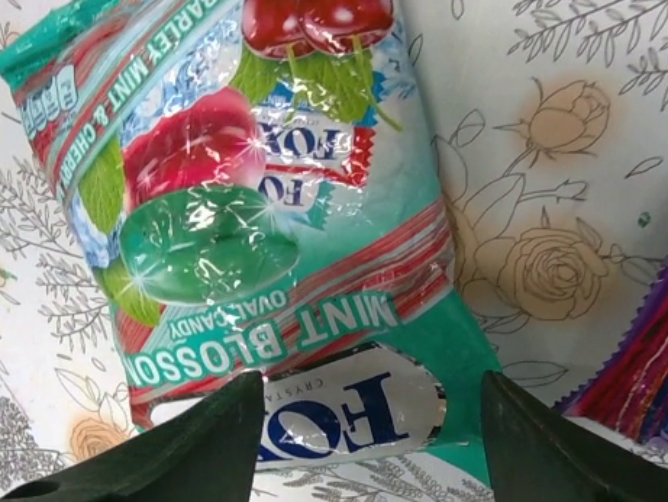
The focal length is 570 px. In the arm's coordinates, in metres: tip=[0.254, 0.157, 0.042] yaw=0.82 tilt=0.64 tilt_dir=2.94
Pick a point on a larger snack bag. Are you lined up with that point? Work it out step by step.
Larger snack bag: pixel (222, 115)
Going straight down, the gripper lands at: (370, 384)
Error right in the image: about -0.035 m
Error up in the image: about 0.067 m
Image right, in the arm's axes = (cos(yaw), sin(yaw)) = (cos(0.82), sin(0.82)) = (0.682, 0.731)
Image up, in the arm's axes = (-sin(yaw), cos(yaw)) = (-0.731, 0.682)
Move = error right * image right + error up * image up = -0.035 * (0.682, 0.731) + 0.067 * (-0.731, 0.682) = (-0.073, 0.020) m
Goal = tip + move = (0.254, 0.157) + (-0.073, 0.020) = (0.181, 0.177) m
Length of the move = sqrt((-0.073)^2 + 0.020^2) = 0.076 m
Lined up (within 0.02 m)? 0.076 >= 0.02, so no
